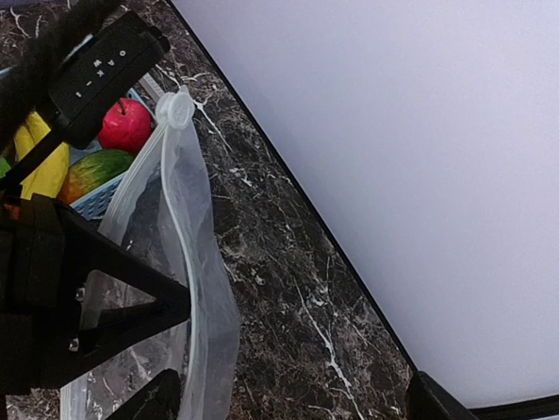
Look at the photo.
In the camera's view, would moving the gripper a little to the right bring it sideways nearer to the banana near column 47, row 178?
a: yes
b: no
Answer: b
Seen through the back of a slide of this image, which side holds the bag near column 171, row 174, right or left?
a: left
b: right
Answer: b
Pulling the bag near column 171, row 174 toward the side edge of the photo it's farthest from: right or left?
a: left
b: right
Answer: b
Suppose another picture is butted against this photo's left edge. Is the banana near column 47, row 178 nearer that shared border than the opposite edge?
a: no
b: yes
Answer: b
